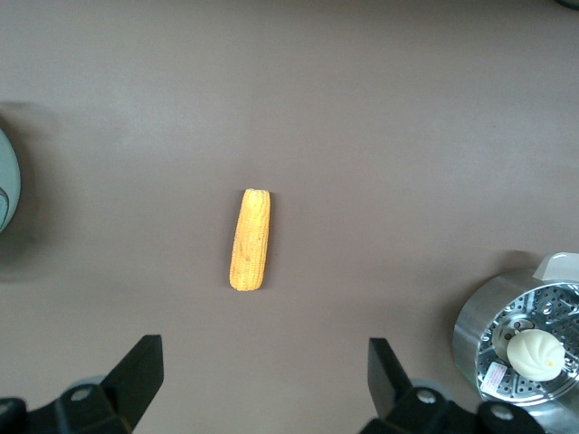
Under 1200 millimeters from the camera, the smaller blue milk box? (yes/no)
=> I don't see a smaller blue milk box.
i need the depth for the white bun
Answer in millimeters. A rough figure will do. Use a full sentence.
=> The camera sees the white bun at a depth of 542 millimeters.
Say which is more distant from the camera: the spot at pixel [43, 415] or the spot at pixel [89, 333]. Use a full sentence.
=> Between the spot at pixel [43, 415] and the spot at pixel [89, 333], the more distant from the lens is the spot at pixel [89, 333].
